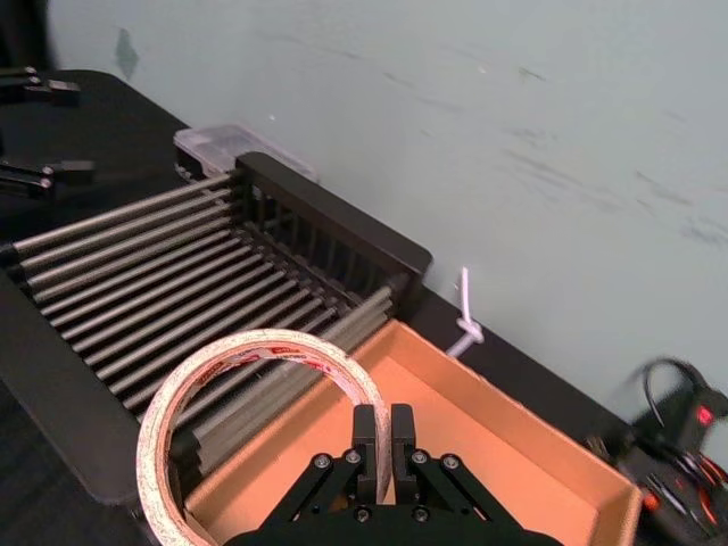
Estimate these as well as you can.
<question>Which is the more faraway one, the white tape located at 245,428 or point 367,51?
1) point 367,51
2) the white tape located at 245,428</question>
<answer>1</answer>
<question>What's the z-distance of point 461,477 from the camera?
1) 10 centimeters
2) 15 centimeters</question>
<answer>2</answer>
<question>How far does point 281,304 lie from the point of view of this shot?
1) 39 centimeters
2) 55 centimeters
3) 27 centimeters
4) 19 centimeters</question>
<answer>1</answer>
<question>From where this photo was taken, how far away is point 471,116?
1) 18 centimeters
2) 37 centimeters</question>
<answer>2</answer>
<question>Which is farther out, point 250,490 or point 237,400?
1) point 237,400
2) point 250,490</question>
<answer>2</answer>
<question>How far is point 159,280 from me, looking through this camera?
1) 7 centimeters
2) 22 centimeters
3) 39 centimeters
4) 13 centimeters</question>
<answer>3</answer>
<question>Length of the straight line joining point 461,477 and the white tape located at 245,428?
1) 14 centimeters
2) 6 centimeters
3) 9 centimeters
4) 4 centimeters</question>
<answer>1</answer>
